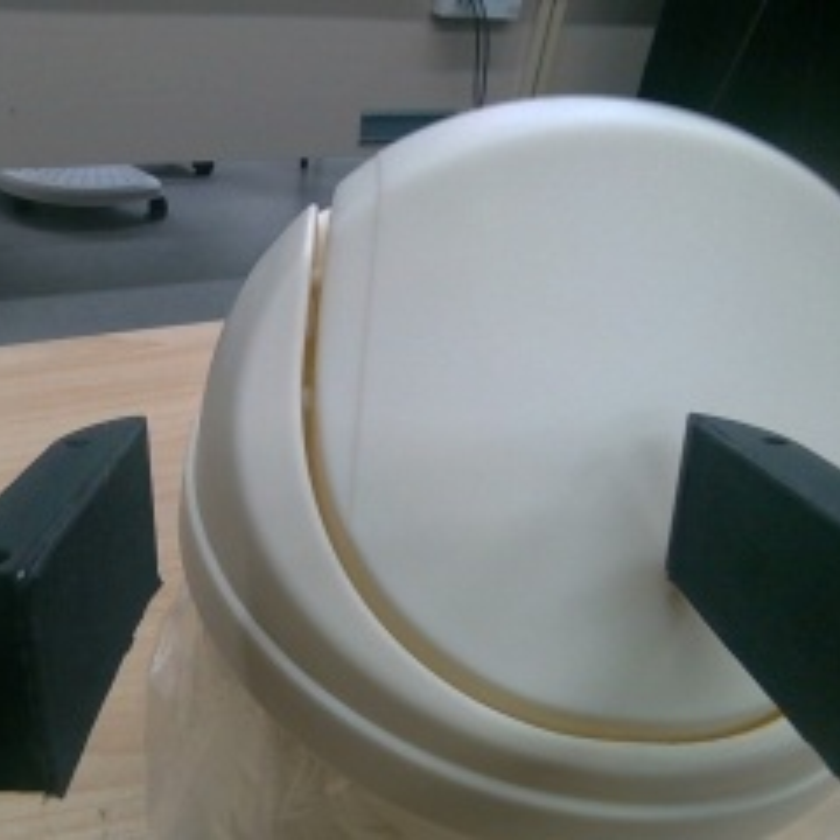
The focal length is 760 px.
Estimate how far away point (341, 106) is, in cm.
144.6
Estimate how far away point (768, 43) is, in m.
1.36
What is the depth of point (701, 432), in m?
0.09
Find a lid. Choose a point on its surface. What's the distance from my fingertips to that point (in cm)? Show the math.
Where the fingertips would meet: pixel (401, 470), depth ≈ 11.4 cm
Lid: pixel (600, 274), depth ≈ 11.2 cm
Ahead = object depth − fingertip depth = 11.2 − 11.4 = -0.2 cm
Right of the fingertips ≈ 2.9 cm
Down from the fingertips ≈ -2.9 cm
Total distance = √(ahead² + right² + down²) = √((-0.2)² + 2.9² + (-2.9)²) = 4.1 cm
